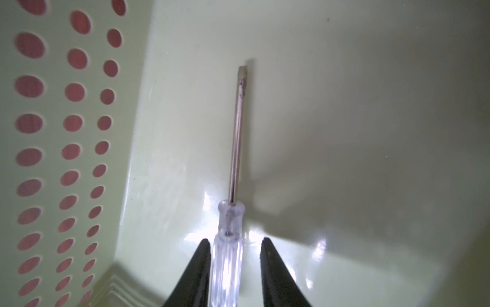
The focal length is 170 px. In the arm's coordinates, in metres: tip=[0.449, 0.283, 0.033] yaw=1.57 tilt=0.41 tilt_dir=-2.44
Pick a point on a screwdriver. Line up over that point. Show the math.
Screwdriver: at (228, 239)
Going straight down, the gripper lands at: (244, 236)
Gap right in the image ≈ -0.009 m
Gap up in the image ≈ 0.000 m
Image right, in the arm's axes = (cos(yaw), sin(yaw)) = (cos(1.57), sin(1.57)) = (0.001, 1.000)
Image up, in the arm's axes = (-sin(yaw), cos(yaw)) = (-1.000, 0.001)
Move = gap right * image right + gap up * image up = -0.009 * (0.001, 1.000) + 0.000 * (-1.000, 0.001) = (0.000, -0.009) m
Target = tip + move = (0.449, 0.283) + (0.000, -0.009) = (0.449, 0.274) m
Length of the move = sqrt(0.000^2 + (-0.009)^2) = 0.009 m
Lined up already (within 0.02 m)? 0.009 < 0.02, so yes
